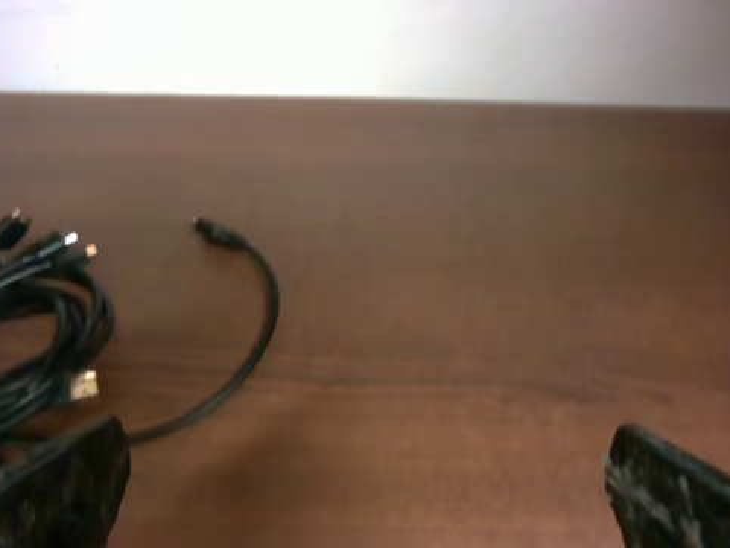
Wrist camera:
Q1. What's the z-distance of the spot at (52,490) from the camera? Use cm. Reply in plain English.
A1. Measured from the camera, the spot at (52,490) is 7.2 centimeters away.

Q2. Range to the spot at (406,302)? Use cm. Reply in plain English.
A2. The spot at (406,302) has a depth from the camera of 34.0 centimeters.

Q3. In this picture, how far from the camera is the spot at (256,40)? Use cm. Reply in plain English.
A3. The camera sees the spot at (256,40) at a depth of 55.3 centimeters.

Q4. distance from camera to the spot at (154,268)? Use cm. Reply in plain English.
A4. The spot at (154,268) has a depth from the camera of 36.2 centimeters.

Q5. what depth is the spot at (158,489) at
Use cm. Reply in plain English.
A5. Along the camera's viewing axis, the spot at (158,489) is 24.2 centimeters out.

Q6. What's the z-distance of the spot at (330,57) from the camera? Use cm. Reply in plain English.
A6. Relative to the camera, the spot at (330,57) sits at a depth of 56.5 centimeters.

